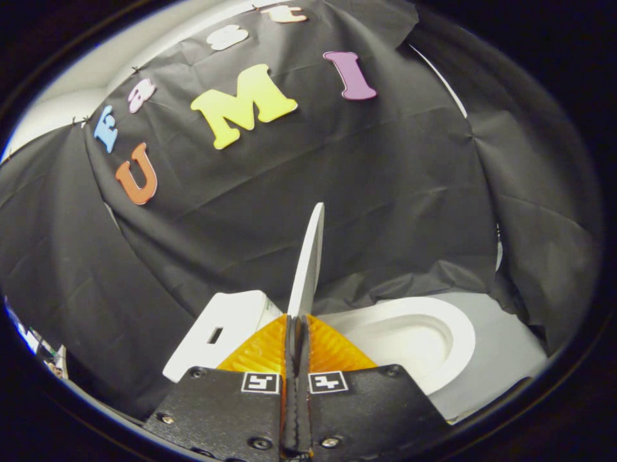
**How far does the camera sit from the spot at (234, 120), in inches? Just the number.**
27.8

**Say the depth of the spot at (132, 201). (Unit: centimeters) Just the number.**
89.8

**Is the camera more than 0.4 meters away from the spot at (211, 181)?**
Yes.

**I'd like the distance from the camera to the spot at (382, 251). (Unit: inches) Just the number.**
40.6

